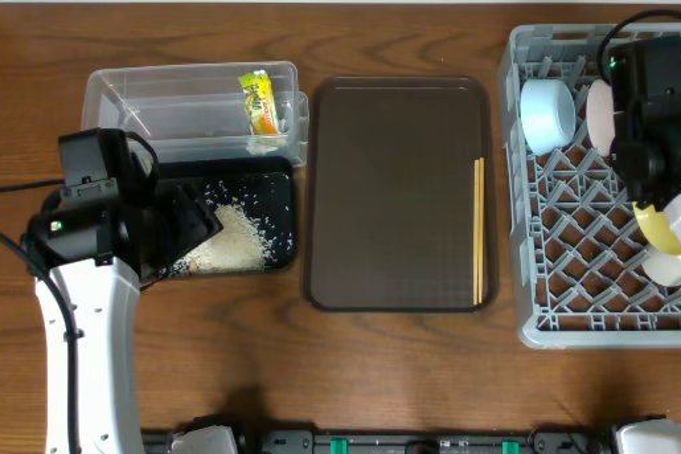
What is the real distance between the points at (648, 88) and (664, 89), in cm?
1.3
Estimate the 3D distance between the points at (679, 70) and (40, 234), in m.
0.54
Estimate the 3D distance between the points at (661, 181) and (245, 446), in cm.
53.2
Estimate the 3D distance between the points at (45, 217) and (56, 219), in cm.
1.0
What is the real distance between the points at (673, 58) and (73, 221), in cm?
51.2
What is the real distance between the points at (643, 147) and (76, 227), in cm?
45.5
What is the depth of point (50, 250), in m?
0.47
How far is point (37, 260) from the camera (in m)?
0.47
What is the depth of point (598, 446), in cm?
70.2
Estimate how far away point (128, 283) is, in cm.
48.4
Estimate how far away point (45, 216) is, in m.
0.49
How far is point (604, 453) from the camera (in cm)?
69.7
